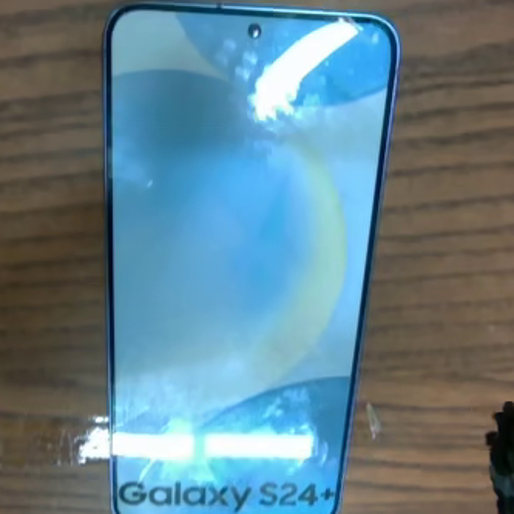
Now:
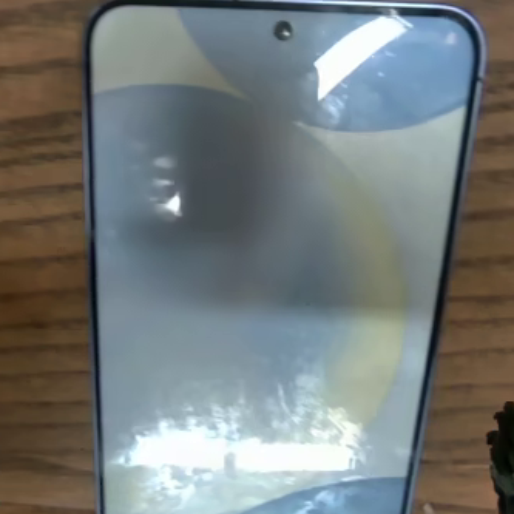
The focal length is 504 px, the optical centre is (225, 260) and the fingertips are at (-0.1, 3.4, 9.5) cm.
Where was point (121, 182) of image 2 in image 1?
[131, 147]
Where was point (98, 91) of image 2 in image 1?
[115, 75]
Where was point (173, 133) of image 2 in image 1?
[172, 108]
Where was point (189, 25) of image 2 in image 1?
[185, 26]
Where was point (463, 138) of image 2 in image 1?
[386, 112]
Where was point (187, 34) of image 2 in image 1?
[183, 32]
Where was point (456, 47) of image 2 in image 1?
[378, 45]
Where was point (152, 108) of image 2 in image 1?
[155, 89]
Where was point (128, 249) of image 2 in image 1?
[137, 200]
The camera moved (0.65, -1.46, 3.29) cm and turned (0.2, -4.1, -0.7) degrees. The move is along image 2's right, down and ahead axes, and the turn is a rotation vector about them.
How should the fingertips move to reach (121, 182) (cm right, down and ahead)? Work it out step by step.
In image 1: (131, 147)
Lens distortion: small
With the camera's turn undone = (131, 147) rotated by (-0.2, 4.1, 0.7) degrees = (169, 149)
Shift in x = 169 - 121 = 48 px
Pixels from centre = 169 - 225 = -56 px
Depth = (focal length × move right - pixels from centre × move ahead) / shift = (504 × 0.65 - (-56) × 3.29) / 48 = (327.6 - (-184.24)) / 48 = 511.84 / 48 = 10.7 cm
Right of the camera = (x - centre x) × depth / focal length = (121 - 225) × 10.7 / 504 = -2.2 cm
Down from the camera = (y - centre y) × depth / focal length = (182 - 260) × 10.7 / 504 = -1.7 cm
From the fingertips = (right, down, depth) - fingertips = (-2.2, -1.7, 10.7) - (-0.1, 3.4, 9.5) = (-2.1, -5.1, 1.2) cm
Between the fingers? no
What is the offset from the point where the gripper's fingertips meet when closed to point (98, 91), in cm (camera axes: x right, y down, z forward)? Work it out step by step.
In image 1: (115, 75)
Lens distortion: small
With the camera's turn undone = (115, 75) rotated by (-0.2, 4.1, 0.7) degrees = (155, 78)
Shift in x = 155 - 98 = 57 px
Pixels from centre = 155 - 225 = -70 px
Depth = (focal length × move right - pixels from centre × move ahead) / shift = (504 × 0.65 - (-70) × 3.29) / 57 = (327.6 - (-230.3)) / 57 = 557.9 / 57 = 9.8 cm
Right of the camera = (x - centre x) × depth / focal length = (98 - 225) × 9.8 / 504 = -2.5 cm
Down from the camera = (y - centre y) × depth / focal length = (91 - 260) × 9.8 / 504 = -3.3 cm
From the fingertips = (right, down, depth) - fingertips = (-2.5, -3.3, 9.8) - (-0.1, 3.4, 9.5) = (-2.4, -6.7, 0.3) cm
Between the fingers? no
